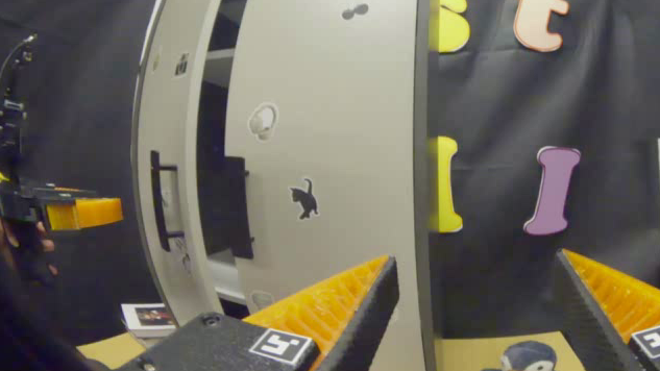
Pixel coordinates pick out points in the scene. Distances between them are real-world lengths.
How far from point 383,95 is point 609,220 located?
82.8 centimetres

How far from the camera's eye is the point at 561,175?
2.519 feet

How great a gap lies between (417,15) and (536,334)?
1.10 metres

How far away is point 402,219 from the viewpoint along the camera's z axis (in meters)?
0.42

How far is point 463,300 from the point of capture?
93.6cm

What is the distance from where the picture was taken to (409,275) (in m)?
0.43

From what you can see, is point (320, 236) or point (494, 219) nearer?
point (320, 236)

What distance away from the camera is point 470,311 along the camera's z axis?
0.93 metres

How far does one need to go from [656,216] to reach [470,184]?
599 mm

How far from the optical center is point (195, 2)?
518 millimetres

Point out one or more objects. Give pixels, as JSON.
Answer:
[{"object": "small flat printed square", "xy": [150, 316]}]

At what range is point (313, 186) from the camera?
1.517 ft

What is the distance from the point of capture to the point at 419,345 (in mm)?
453

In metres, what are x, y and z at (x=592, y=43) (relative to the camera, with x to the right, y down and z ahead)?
(0.739, -0.465, 0.658)

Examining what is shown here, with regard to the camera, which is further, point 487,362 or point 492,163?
point 492,163

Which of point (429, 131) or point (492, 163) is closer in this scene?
point (429, 131)

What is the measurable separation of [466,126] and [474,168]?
13.8 cm

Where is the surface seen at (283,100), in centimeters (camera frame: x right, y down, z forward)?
(-7.2, -13.1, 46.4)
